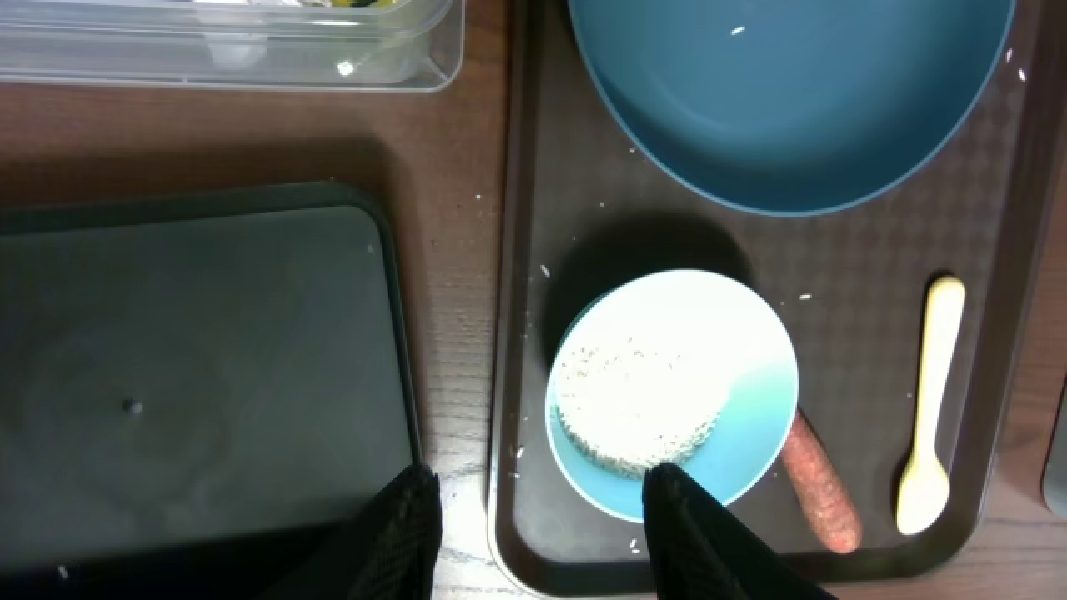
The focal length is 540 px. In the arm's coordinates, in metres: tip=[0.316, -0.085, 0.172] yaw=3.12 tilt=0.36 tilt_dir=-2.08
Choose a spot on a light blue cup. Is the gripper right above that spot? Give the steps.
Light blue cup: at (691, 302)
Where the gripper would land: (472, 316)
Gap right in the image ≈ 0.105 m
Gap up in the image ≈ 0.009 m
Image right, in the arm's axes = (cos(yaw), sin(yaw)) = (cos(3.12), sin(3.12)) = (-1.000, 0.022)
Image up, in the arm's axes = (-sin(yaw), cos(yaw)) = (-0.022, -1.000)
Move = gap right × image right + gap up × image up = 0.105 × (-1.000, 0.022) + 0.009 × (-0.022, -1.000) = (-0.105, -0.007) m
New position = tip + move = (0.316, -0.085) + (-0.105, -0.007) = (0.211, -0.092) m
Distance to move = √((-0.105)² + (-0.007)²) = 0.105 m
Lined up (within 0.02 m)? 0.105 ≥ 0.02, so no
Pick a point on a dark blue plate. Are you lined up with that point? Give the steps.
Dark blue plate: at (791, 100)
Where the gripper would land: (472, 316)
Gap right in the image ≈ 0.161 m
Gap up in the image ≈ 0.109 m
Image right, in the arm's axes = (cos(yaw), sin(yaw)) = (cos(3.12), sin(3.12)) = (-1.000, 0.022)
Image up, in the arm's axes = (-sin(yaw), cos(yaw)) = (-0.022, -1.000)
Move = gap right × image right + gap up × image up = 0.161 × (-1.000, 0.022) + 0.109 × (-0.022, -1.000) = (-0.163, -0.105) m
New position = tip + move = (0.316, -0.085) + (-0.163, -0.105) = (0.153, -0.190) m
Distance to move = √((-0.163)² + (-0.105)²) = 0.194 m
Lined up (within 0.02 m)? 0.194 ≥ 0.02, so no
